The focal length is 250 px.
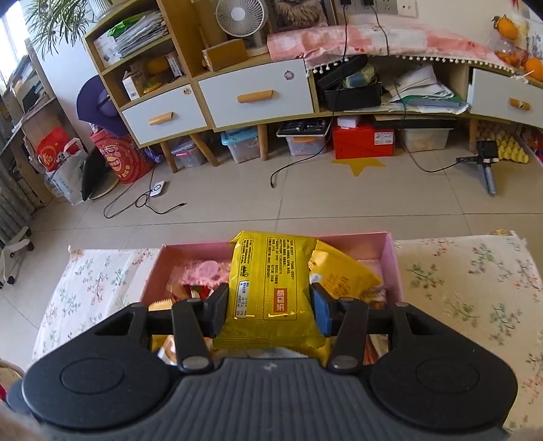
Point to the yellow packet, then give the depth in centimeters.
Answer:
(269, 288), 12.7 centimeters

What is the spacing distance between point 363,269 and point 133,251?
1.086 feet

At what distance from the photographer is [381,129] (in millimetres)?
757

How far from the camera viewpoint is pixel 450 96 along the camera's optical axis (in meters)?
0.58

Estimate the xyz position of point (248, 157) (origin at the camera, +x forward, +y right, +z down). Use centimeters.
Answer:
(101.4, -8.8, -30.1)

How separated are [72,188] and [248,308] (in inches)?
65.13

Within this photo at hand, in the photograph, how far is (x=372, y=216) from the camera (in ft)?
2.28

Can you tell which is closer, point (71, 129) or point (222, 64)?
point (222, 64)

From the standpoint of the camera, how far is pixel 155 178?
113.3 cm

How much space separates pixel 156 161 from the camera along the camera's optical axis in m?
1.07

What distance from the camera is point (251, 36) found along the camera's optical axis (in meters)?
0.71

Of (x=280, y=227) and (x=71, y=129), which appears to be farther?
(x=71, y=129)

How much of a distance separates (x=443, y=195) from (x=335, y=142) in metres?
0.42

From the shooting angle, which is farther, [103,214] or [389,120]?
[103,214]

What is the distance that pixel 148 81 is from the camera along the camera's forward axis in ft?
2.68

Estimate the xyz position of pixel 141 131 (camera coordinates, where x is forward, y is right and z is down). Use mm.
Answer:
(911, -544, -419)

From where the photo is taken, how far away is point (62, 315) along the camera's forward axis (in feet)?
1.00

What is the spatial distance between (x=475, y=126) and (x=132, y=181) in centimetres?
159.9
